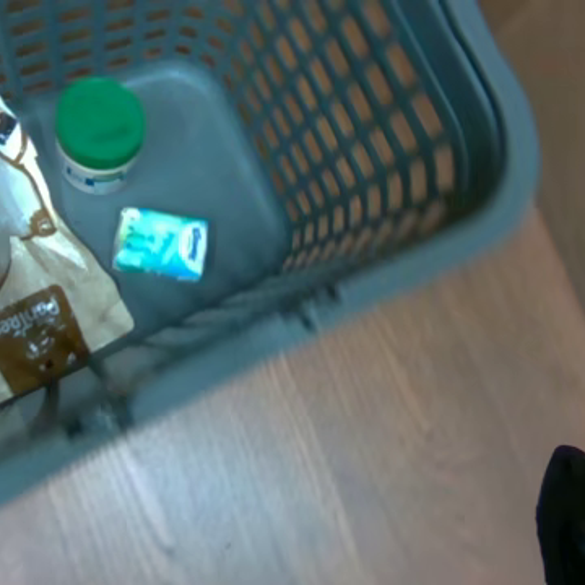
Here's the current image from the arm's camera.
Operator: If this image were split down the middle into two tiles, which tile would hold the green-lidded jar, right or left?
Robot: left
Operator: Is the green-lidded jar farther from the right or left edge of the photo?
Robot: right
